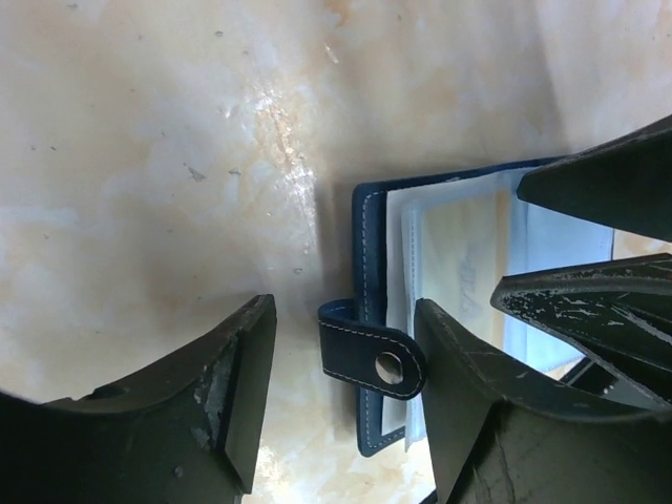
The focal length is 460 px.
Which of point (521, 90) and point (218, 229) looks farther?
point (521, 90)

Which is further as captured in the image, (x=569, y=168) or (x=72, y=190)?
(x=569, y=168)

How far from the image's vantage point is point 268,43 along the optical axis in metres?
0.14

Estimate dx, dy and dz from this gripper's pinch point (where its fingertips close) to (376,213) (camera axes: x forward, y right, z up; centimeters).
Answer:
(0.7, 1.2, 3.3)

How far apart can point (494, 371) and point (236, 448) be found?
0.181 feet

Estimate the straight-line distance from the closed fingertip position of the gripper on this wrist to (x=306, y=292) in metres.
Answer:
0.02

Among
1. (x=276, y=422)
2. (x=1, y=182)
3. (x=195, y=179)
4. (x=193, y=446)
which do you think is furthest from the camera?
(x=276, y=422)

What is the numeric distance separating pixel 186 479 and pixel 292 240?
93 mm

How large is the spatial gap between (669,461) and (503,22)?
17.9 cm

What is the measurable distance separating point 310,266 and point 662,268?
0.10 m

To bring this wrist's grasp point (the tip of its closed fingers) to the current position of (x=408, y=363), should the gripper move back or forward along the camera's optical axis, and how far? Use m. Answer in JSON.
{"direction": "back", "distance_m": 0.026}

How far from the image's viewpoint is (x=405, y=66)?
159mm

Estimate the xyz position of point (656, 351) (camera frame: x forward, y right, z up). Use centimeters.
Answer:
(13.2, 9.5, -2.9)

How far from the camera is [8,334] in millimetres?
120

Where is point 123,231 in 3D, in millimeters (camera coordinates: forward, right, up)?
(128, -60, 6)

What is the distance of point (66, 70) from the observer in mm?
114

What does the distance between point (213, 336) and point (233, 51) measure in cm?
8.2

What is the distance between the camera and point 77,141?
0.12 m

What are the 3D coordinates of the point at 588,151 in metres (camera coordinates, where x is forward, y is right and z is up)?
(0.166, 0.093, 0.037)

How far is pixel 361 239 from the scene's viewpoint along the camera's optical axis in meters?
0.16

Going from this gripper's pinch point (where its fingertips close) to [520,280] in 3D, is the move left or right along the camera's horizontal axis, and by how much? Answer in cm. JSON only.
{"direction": "right", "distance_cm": 5.7}

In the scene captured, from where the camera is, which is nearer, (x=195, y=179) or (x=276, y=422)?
(x=195, y=179)

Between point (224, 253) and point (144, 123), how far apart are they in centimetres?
4.4

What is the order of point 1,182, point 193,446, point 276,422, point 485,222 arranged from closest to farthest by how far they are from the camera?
point 193,446 → point 1,182 → point 276,422 → point 485,222

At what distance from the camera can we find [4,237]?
0.378 ft

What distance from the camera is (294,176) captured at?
0.15 meters

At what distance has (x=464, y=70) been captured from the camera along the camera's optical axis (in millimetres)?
171
